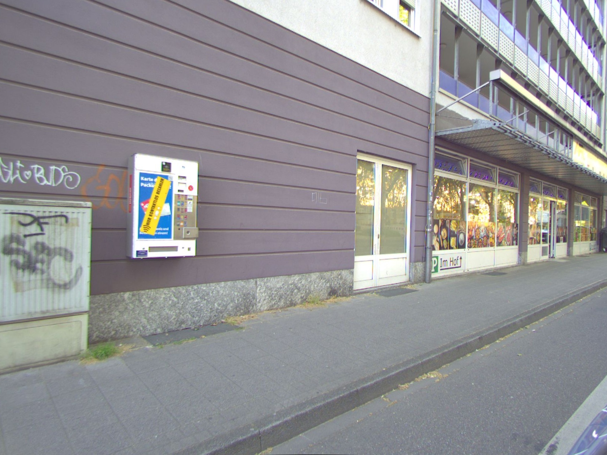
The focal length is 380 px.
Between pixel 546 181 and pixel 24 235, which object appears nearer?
pixel 24 235

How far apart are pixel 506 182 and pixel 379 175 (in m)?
9.11

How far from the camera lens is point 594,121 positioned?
19.2 m

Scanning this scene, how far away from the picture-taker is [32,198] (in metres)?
3.20

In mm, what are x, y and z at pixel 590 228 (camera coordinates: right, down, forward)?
(15023, 60, 19337)

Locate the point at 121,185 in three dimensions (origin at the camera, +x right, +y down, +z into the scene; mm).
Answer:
(-1908, -427, 3988)

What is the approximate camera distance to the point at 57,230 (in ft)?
10.9

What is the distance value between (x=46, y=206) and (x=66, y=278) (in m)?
0.63

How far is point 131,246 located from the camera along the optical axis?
3.94m

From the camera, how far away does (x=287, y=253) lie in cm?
553

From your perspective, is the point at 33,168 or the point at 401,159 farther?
the point at 401,159

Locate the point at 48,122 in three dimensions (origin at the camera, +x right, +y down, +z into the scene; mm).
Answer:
(-2372, -943, 3559)

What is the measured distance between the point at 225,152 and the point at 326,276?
2527mm

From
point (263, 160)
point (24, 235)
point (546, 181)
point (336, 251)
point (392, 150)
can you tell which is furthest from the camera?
point (546, 181)

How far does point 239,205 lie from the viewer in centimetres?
495

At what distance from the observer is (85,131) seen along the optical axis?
3753 millimetres

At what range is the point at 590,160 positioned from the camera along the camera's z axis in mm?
13040

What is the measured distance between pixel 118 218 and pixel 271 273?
6.99ft

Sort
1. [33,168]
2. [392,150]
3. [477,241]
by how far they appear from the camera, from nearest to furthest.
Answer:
1. [33,168]
2. [392,150]
3. [477,241]

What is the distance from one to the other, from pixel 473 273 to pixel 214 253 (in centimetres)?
730

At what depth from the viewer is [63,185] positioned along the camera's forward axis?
3.61 metres

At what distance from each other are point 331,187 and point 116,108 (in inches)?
129

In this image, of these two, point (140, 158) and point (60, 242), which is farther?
point (140, 158)
